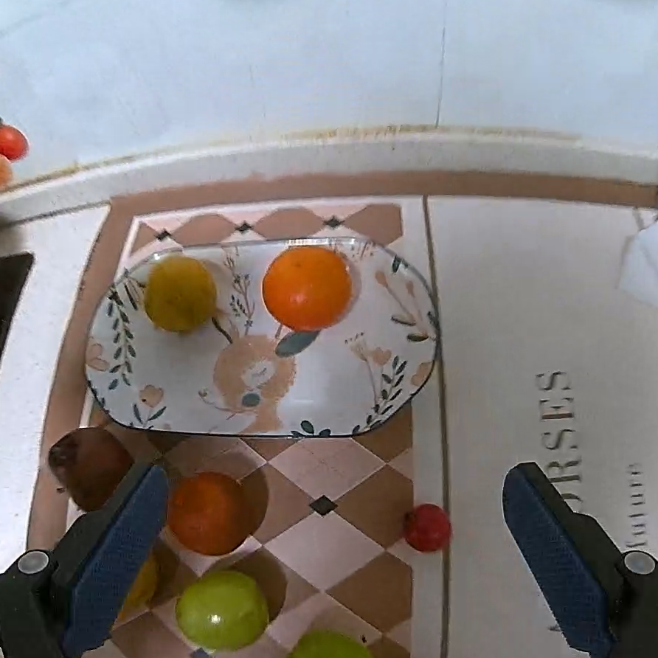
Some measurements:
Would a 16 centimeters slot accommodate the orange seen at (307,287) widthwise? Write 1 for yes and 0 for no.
1
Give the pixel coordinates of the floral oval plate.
(337,409)
